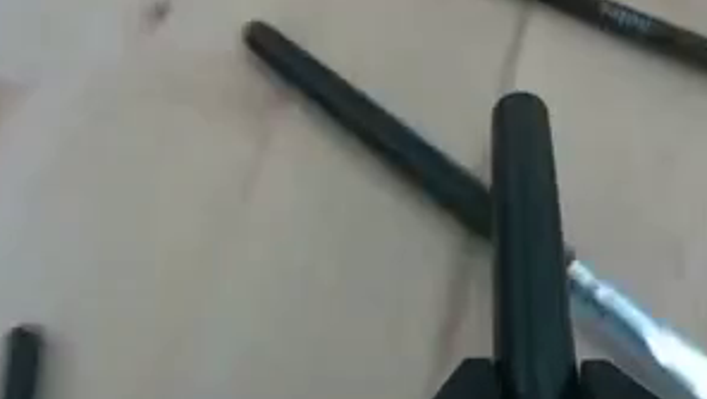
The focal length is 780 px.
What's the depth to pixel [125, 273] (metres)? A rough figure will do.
0.14 m.
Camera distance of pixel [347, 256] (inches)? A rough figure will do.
The depth is 6 in.
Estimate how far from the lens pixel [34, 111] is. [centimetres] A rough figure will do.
The depth is 17 cm.
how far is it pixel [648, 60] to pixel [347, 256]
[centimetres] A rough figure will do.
8 cm or so.
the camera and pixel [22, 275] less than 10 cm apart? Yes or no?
No
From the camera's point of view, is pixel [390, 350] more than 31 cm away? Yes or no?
No
